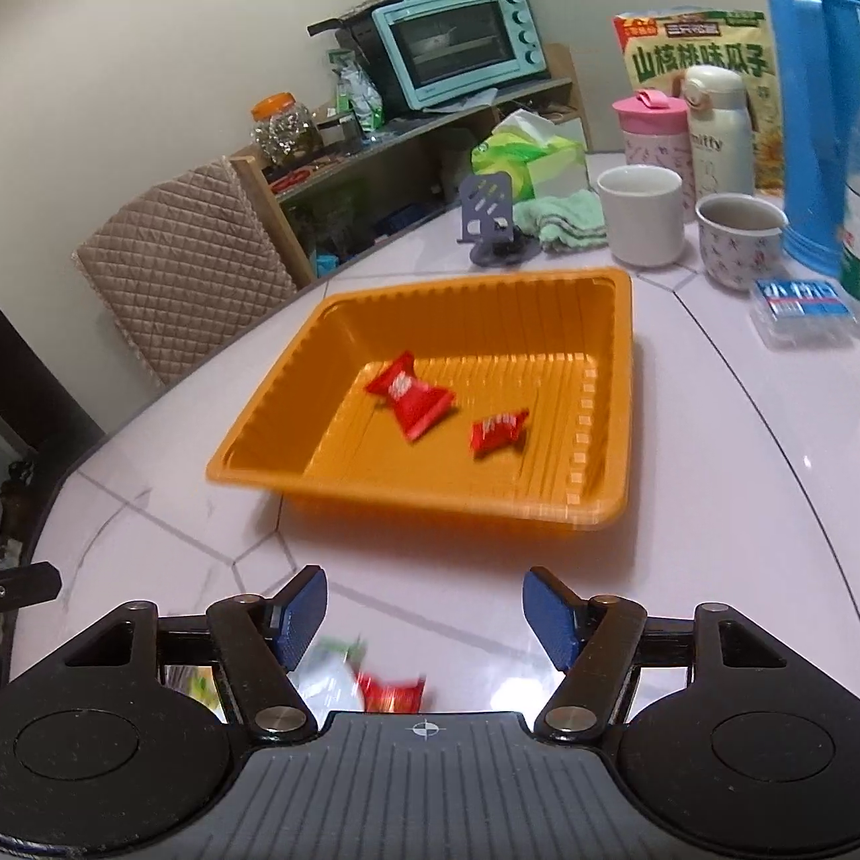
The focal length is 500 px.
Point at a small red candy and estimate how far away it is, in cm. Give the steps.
Position in the image: (497, 430)
Edge pixels: (470, 441), (526, 426)
Size in pixels = sqrt((526 - 470)^2 + (441 - 426)^2) = 58 px
Physical size: about 4.0 cm
Depth = focal length * physical size / size in pixels = 500 * 4.0 / 58 = 34.5 cm
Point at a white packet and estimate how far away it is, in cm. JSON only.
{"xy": [327, 682], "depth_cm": 24.8}
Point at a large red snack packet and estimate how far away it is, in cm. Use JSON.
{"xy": [411, 395], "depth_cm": 37.0}
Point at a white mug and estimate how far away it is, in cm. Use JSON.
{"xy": [642, 212], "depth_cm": 37.4}
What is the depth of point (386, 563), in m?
0.316
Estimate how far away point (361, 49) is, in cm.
87.7
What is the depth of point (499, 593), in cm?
27.7
